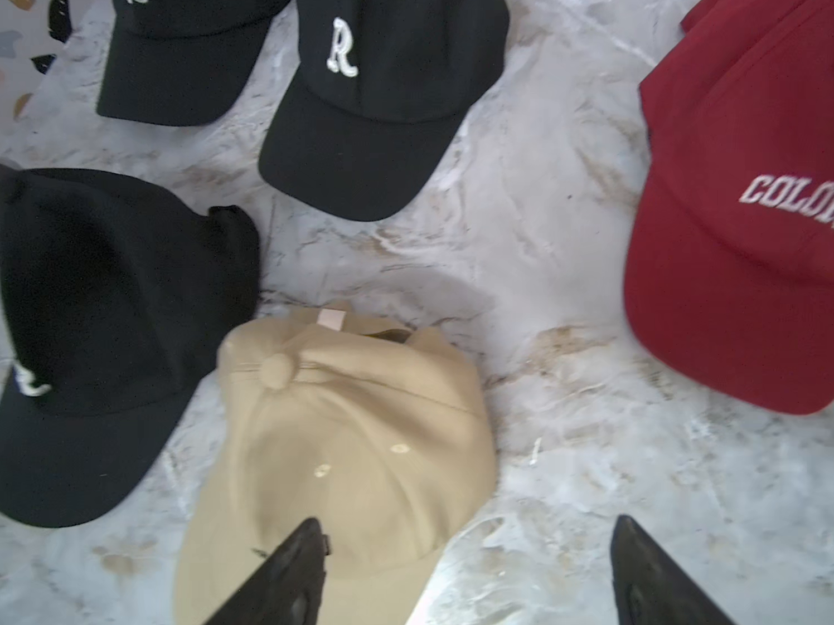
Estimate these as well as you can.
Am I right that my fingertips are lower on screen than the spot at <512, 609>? No.
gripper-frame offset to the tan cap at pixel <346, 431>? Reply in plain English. The fingertips will meet the tan cap at pixel <346, 431> after a gripper-frame move of 6 cm left, 4 cm down and 9 cm forward.
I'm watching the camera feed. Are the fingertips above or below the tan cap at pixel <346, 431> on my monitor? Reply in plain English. The fingertips appear below the tan cap at pixel <346, 431> in the picture.
